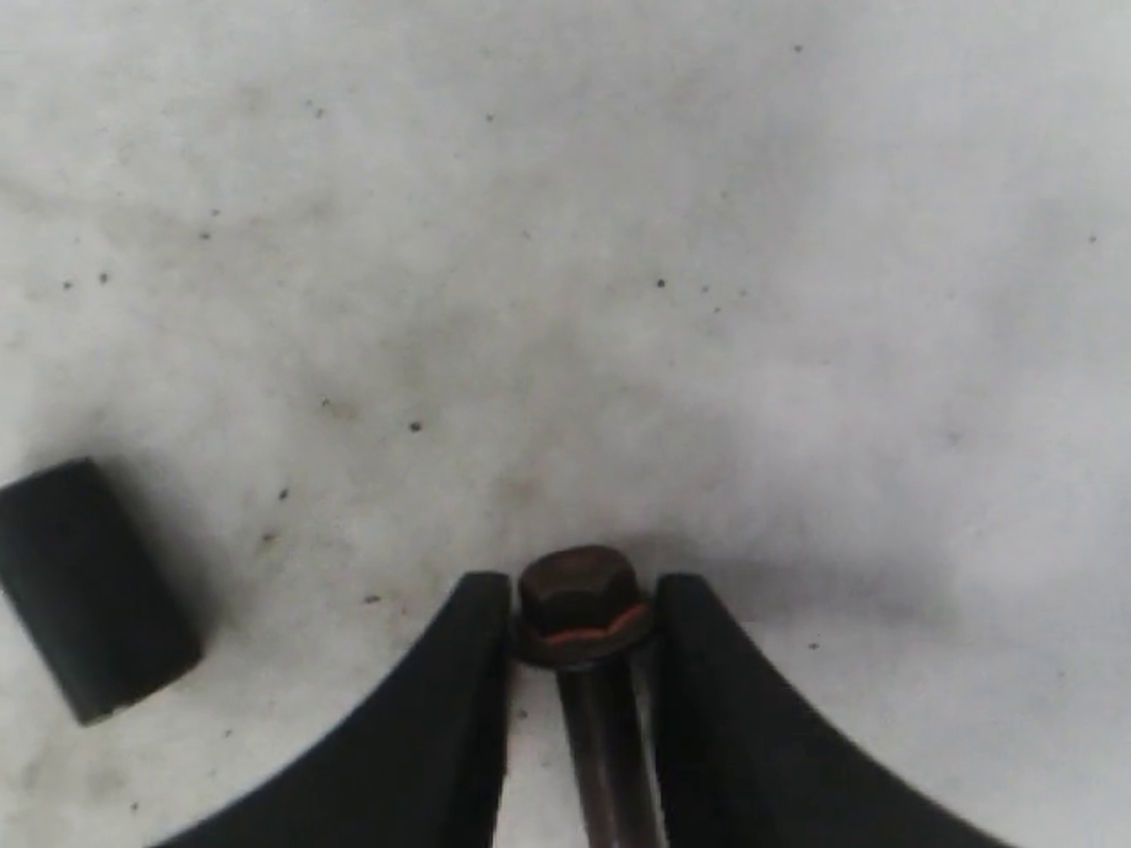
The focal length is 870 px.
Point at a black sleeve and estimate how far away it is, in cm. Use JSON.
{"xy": [94, 589], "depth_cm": 11.9}
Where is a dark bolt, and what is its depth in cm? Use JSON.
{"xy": [584, 610], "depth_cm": 10.9}
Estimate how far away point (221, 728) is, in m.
0.135
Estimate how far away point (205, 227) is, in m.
0.128
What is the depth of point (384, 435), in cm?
13.0
